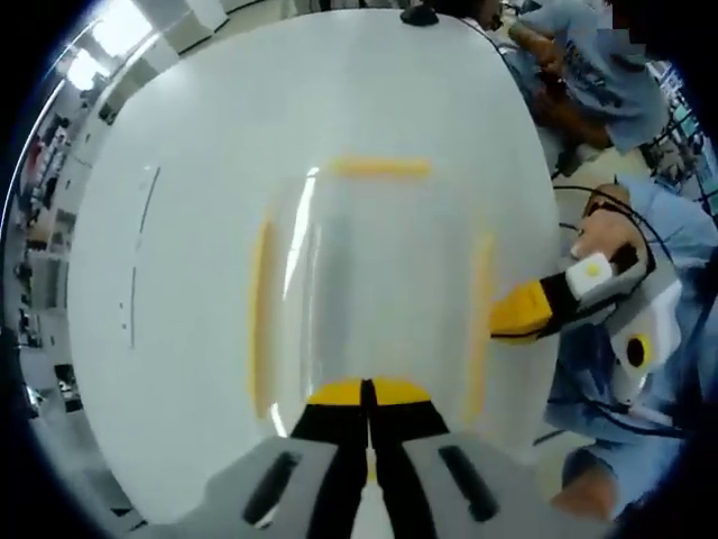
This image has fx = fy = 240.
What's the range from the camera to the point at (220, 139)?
~9.4 in
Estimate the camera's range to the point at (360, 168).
~8.5 in
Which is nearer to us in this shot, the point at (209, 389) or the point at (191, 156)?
the point at (209, 389)
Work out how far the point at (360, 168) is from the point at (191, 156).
~9.9 in
